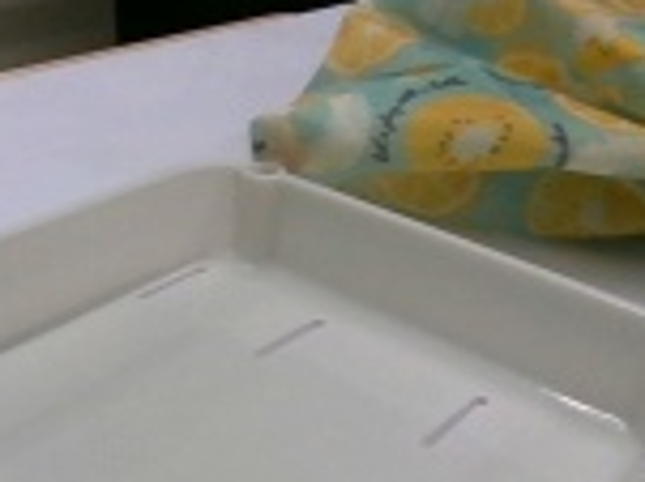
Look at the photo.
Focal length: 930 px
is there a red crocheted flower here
Nope.

tray visible?
Yep.

